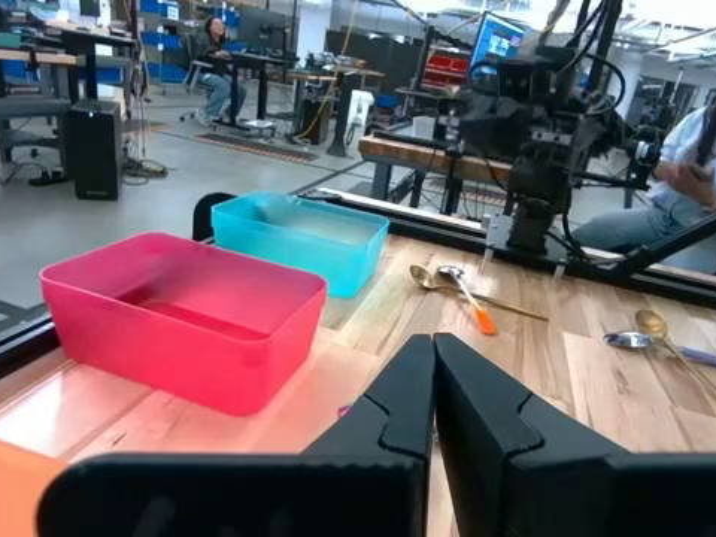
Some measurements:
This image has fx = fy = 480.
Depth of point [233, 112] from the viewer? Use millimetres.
5066 millimetres
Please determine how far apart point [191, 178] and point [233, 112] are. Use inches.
54.8 inches
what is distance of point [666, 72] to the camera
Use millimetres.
3058 millimetres
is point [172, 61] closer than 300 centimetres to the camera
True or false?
false
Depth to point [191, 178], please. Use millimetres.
3984 millimetres
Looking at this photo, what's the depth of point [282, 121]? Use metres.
5.282 metres
